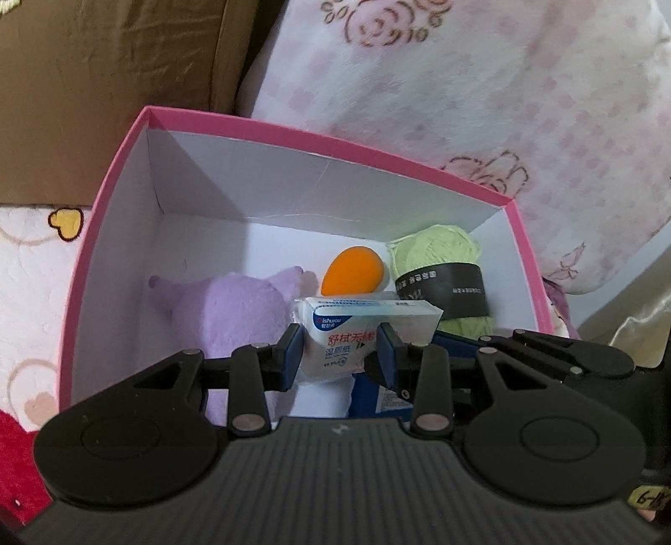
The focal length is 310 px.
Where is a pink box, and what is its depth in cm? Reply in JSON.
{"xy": [201, 195], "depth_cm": 21.4}
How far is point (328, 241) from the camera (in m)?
0.28
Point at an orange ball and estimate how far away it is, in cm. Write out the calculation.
Position in the image: (357, 269)
Edge pixels: (326, 271), (383, 269)
Span in pixels = sqrt((383 - 326)^2 + (271 - 269)^2) = 57 px
Actual span: about 4.4 cm
Distance = focal length * actual span / span in pixels = 310 * 4.4 / 57 = 23.9 cm
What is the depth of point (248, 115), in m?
0.21
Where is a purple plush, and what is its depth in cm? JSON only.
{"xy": [220, 315], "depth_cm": 17.7}
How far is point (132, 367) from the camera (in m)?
0.17
